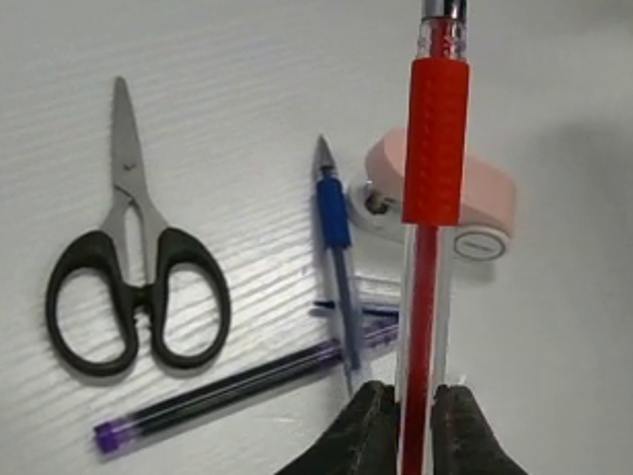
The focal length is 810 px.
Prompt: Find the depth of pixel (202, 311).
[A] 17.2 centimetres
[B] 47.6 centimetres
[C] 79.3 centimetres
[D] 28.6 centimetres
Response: D

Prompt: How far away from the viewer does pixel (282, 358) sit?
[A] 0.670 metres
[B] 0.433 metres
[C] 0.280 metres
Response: C

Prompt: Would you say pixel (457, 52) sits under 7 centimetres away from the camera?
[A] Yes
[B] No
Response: B

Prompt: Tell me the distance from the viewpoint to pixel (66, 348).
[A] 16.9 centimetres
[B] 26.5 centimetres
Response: B

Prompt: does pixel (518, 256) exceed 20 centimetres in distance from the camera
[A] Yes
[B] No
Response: A

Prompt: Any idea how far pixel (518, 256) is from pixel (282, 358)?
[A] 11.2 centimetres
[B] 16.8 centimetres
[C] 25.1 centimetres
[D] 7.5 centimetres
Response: A

